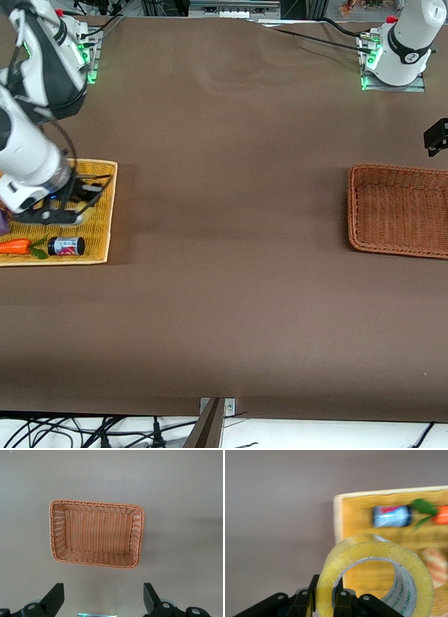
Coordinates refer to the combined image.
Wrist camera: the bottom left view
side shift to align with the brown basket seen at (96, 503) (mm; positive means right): -45
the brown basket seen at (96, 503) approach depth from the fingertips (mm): 294
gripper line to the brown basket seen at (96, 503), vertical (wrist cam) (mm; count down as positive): -140
